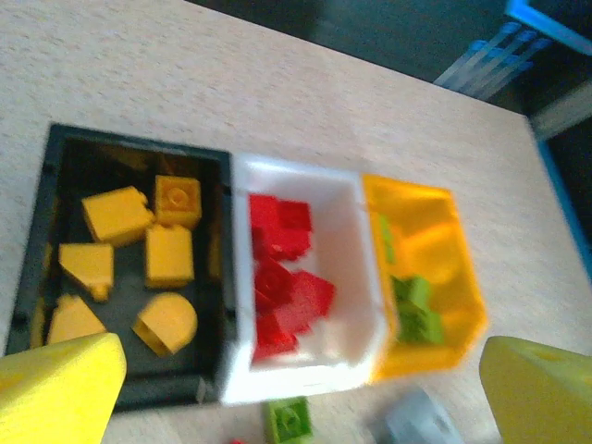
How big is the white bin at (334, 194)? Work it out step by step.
True span ≈ 18.4 cm
Edges: (302, 394), (314, 166)
Apparent span = sqrt((314 - 302)^2 + (394 - 166)^2) = 228 px
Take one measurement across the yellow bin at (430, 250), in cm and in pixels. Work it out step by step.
True span ≈ 17.9 cm
Edges: (421, 185), (431, 370)
Apparent span = sqrt((431 - 421)^2 + (370 - 185)^2) = 185 px
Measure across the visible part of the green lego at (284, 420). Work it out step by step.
True span ≈ 3.3 cm
Edges: (267, 422), (309, 419)
Apparent span = sqrt((309 - 267)^2 + (422 - 419)^2) = 42 px
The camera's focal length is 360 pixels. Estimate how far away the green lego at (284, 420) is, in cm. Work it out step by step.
Distance = focal length * true span / apparent span = 360 * 3.3 / 42 = 28.3 cm
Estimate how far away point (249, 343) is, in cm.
23.2
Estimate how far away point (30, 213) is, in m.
0.272
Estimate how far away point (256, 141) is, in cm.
39.2
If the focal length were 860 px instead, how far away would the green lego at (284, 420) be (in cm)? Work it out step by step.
Distance = focal length * true span / apparent span = 860 * 3.3 / 42 = 67.6 cm
